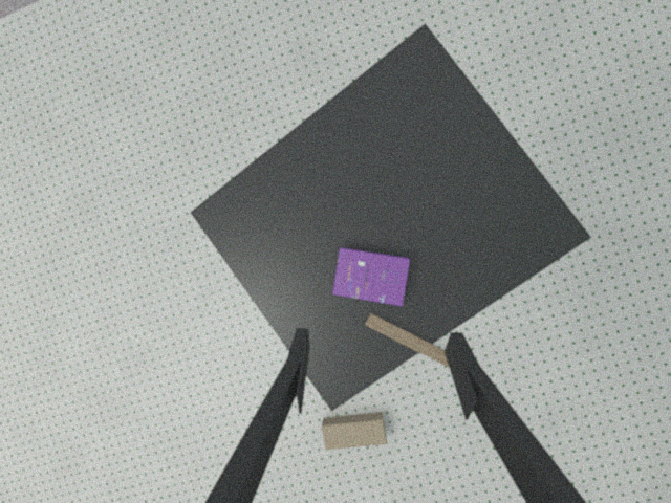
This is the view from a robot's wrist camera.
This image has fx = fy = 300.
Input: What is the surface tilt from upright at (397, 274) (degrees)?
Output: 90 deg
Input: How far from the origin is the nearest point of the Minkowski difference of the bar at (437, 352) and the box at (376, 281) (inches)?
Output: 0.7 inches
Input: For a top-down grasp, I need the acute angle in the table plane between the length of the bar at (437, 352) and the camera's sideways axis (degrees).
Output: 26 deg
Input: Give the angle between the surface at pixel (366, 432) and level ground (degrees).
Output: 0 deg
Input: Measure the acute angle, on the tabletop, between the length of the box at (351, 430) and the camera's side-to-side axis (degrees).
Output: 10 deg
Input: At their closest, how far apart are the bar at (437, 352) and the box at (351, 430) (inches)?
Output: 3.4 inches
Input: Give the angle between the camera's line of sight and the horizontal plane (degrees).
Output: 84 deg
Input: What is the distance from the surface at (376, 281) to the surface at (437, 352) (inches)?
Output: 4.4 inches
